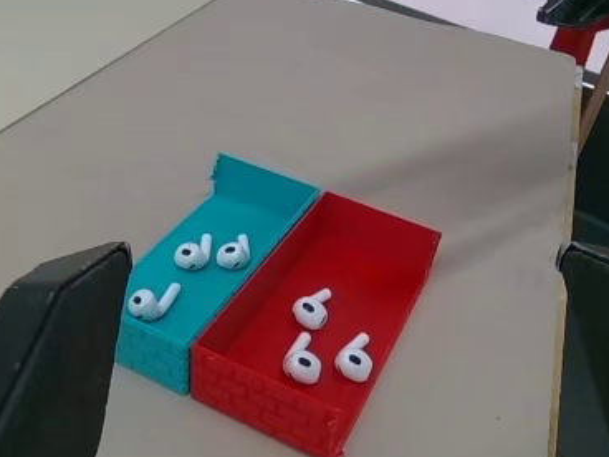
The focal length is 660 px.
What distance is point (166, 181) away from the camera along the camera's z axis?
0.41 m

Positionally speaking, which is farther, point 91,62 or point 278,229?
point 91,62

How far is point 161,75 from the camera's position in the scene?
53.1 cm

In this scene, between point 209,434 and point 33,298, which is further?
point 209,434

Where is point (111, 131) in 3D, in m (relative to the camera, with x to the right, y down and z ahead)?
(-0.135, -0.068, 0.453)

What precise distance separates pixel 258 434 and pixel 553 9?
8.05 inches

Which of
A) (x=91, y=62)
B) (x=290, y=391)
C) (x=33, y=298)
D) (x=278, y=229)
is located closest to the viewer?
(x=33, y=298)

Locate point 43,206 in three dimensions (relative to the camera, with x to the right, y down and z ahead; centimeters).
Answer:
(-15.3, -1.3, 37.8)

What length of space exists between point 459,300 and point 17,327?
1.008 ft

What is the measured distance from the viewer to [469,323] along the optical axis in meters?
0.34

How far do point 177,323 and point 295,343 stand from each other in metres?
0.06

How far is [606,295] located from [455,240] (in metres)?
0.31

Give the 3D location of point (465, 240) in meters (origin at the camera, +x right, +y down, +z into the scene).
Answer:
(0.097, 0.007, 0.398)

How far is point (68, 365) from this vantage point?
75 mm

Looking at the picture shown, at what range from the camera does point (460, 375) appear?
0.31m

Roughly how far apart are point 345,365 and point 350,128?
0.24 metres

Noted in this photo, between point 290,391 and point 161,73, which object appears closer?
point 290,391

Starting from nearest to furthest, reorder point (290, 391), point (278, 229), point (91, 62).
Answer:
1. point (290, 391)
2. point (278, 229)
3. point (91, 62)

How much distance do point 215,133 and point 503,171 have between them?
20.7 centimetres

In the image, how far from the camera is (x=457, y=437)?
0.28 meters

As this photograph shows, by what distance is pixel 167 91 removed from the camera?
20.02 inches

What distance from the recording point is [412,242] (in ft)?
1.17

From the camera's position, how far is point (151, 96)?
0.50 metres
